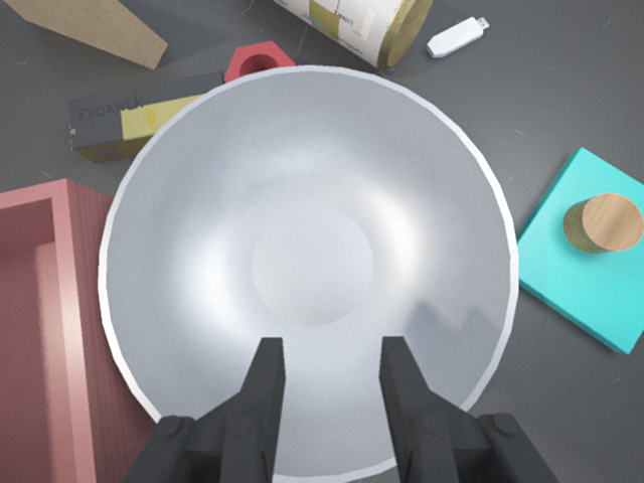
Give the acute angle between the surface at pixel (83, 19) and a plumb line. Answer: ~0 deg
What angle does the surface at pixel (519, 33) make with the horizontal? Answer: ~0 deg
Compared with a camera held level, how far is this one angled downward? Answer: ~81 deg
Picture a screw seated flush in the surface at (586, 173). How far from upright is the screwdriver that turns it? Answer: ~0 deg
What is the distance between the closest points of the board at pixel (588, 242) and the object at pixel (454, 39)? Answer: ~9.7 cm
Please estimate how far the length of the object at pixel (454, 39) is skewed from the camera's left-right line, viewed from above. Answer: ~28 deg
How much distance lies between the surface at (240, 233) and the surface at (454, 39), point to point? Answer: ~18.8 cm
